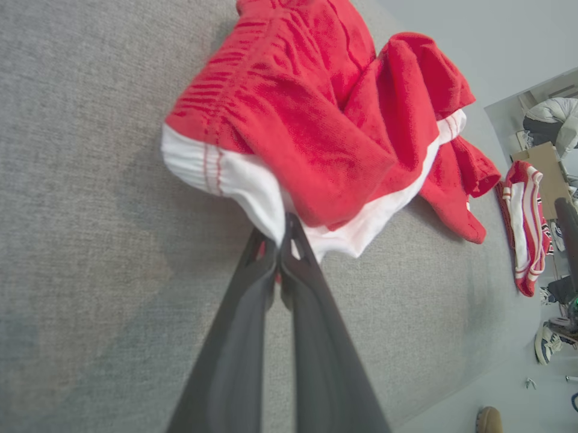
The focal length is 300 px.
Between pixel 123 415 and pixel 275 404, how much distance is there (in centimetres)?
7.4

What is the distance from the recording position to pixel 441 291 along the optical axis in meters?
0.273

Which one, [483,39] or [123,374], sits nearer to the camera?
[123,374]

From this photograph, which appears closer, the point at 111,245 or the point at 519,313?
the point at 111,245

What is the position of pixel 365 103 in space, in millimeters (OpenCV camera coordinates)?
(37, -55, 143)

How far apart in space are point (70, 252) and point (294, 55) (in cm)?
11.2

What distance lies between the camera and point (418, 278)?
24.8 cm

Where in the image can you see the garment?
(317, 121)

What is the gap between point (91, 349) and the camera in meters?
0.101

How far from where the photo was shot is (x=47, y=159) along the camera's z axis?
9.8 centimetres

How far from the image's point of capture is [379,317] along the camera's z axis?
209 mm

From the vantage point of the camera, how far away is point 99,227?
107 mm

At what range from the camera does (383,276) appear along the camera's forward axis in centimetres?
21.7

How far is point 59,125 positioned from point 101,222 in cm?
4.0

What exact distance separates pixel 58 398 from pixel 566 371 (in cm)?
262.1

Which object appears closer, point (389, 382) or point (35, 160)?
point (35, 160)

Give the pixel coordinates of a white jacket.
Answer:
[570, 121]

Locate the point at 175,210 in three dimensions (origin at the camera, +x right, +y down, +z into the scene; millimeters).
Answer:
(-50, -3, 126)

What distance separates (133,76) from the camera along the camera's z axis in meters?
0.123
